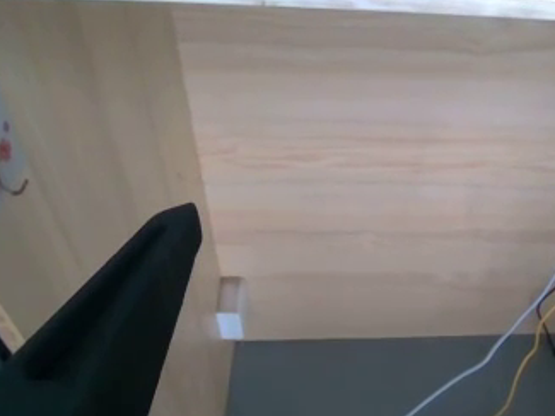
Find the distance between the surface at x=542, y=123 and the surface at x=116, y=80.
55.5 centimetres
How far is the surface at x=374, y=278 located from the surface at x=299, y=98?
39.3 centimetres
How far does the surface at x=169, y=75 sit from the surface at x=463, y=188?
45.1 centimetres
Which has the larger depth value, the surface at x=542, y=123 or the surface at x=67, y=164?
The surface at x=542, y=123
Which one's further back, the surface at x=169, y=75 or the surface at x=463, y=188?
The surface at x=463, y=188
